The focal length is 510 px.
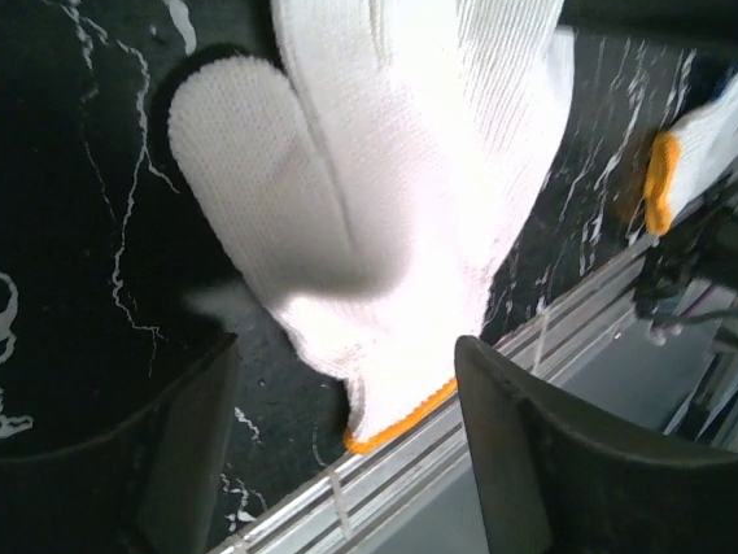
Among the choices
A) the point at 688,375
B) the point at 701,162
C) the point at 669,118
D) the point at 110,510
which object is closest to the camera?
the point at 110,510

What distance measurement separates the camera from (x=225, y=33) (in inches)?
4.43

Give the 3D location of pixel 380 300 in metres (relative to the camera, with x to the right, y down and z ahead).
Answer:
(0.004, 0.008, 0.168)

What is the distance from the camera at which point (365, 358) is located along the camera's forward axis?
0.184m

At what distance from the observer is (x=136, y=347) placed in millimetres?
132

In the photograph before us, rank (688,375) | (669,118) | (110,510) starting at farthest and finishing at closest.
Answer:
(688,375) → (669,118) → (110,510)

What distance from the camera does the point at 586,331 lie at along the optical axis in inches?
14.64

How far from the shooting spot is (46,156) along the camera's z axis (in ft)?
0.326

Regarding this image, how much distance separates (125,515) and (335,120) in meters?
0.099

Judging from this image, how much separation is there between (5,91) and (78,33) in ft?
0.057

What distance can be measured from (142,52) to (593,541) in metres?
0.117

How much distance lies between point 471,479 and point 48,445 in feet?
1.044

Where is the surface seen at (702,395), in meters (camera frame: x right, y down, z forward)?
(0.578, 0.205, 0.895)

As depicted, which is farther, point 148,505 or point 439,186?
point 439,186

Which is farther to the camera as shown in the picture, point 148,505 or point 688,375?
point 688,375

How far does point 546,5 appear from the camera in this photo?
5.55 inches

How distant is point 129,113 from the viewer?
106mm

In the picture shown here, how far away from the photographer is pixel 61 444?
0.066 meters

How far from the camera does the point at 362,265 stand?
15.5 cm

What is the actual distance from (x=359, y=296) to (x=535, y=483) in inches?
3.43

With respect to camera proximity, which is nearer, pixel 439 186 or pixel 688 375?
pixel 439 186

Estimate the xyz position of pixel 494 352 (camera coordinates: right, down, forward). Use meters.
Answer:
(0.031, 0.019, 0.127)

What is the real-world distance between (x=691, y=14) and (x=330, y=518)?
0.778 feet
